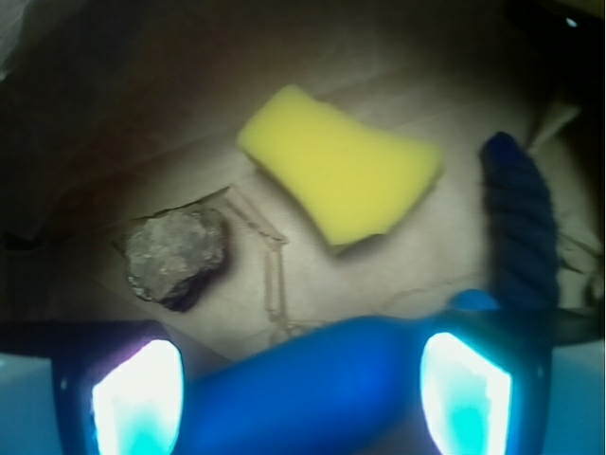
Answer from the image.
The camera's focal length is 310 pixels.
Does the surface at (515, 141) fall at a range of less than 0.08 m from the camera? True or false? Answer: False.
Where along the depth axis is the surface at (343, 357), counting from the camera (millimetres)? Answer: Approximately 81 mm.
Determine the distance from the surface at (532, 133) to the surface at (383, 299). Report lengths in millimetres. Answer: Somewhere around 84 mm.
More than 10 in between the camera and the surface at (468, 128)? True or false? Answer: False.
